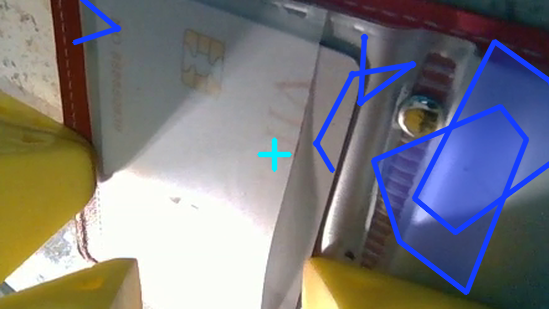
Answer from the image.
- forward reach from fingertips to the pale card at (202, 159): 1.3 centimetres
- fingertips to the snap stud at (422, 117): 4.9 centimetres
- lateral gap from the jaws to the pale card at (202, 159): Left: 0.4 centimetres
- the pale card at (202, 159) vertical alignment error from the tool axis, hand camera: Up: 2.0 centimetres
